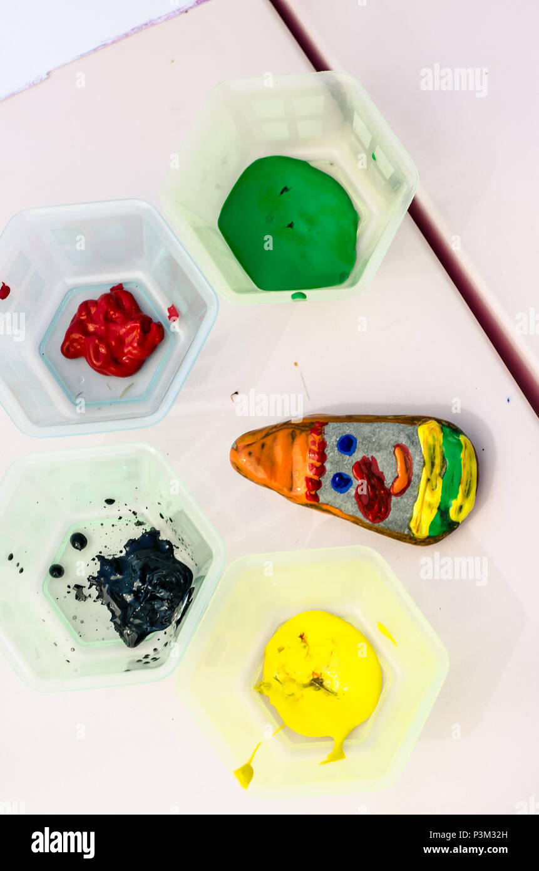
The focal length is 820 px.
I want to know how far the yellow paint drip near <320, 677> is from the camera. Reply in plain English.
From the lens, the yellow paint drip near <320, 677> is about 26.5 centimetres away.

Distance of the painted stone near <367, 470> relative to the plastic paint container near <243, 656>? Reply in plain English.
The vector from the plastic paint container near <243, 656> to the painted stone near <367, 470> has a length of 7.7 centimetres.

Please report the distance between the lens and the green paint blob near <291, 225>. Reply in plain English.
The range from the camera to the green paint blob near <291, 225> is 27.2 centimetres.

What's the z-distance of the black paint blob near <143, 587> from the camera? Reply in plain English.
The black paint blob near <143, 587> is at a depth of 26.8 centimetres.

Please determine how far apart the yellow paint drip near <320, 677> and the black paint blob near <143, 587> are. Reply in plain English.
The actual distance between the yellow paint drip near <320, 677> and the black paint blob near <143, 587> is close to 6.5 centimetres.

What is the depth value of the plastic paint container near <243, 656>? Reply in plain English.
The plastic paint container near <243, 656> has a depth from the camera of 27.2 centimetres.

